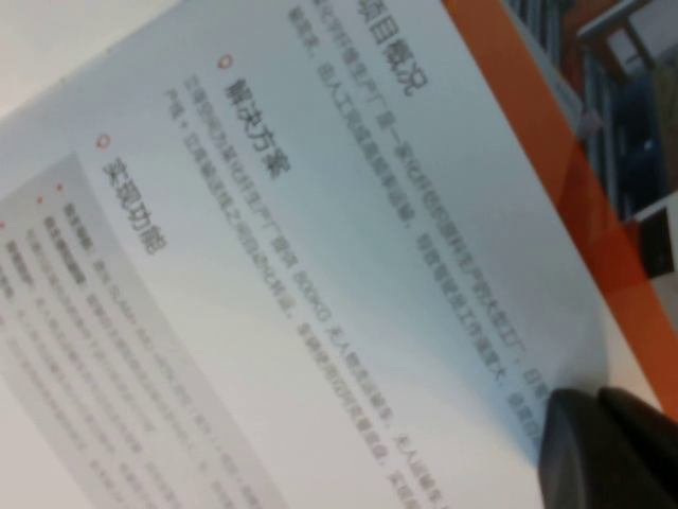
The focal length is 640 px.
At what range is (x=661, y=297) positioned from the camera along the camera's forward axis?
126 millimetres

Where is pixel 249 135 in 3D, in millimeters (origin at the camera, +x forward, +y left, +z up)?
(125, 17, 26)

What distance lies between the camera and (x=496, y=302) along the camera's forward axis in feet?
0.395

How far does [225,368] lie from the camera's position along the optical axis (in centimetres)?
12.9

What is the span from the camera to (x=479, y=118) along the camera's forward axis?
0.398ft

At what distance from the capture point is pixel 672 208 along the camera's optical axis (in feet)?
0.414

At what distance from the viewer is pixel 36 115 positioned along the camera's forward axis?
5.34 inches

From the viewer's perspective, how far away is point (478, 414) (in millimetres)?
121

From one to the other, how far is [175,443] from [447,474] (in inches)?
2.19

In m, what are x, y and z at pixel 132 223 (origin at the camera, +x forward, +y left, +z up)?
(0.131, 0.041, 0.009)

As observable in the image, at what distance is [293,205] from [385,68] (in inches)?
1.22

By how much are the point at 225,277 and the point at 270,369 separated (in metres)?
0.020

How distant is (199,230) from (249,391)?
0.034 meters

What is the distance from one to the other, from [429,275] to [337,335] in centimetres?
2.1

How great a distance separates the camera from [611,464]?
0.089 metres

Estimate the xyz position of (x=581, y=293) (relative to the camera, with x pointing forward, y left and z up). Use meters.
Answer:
(0.123, -0.046, -0.005)

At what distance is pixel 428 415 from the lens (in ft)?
0.400

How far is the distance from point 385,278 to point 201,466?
5.4 cm
